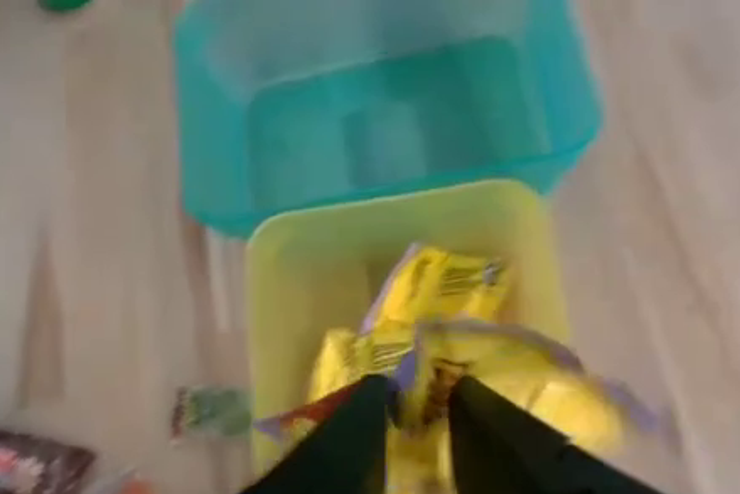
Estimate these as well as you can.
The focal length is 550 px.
In a left-right flipped copy of this image, is the brown candy bar to the left or right of the gripper?
(A) right (B) left
Answer: A
Which way, right or left, should the robot turn its wrist to bring the brown candy bar to the middle of the picture?
(A) right (B) left
Answer: B
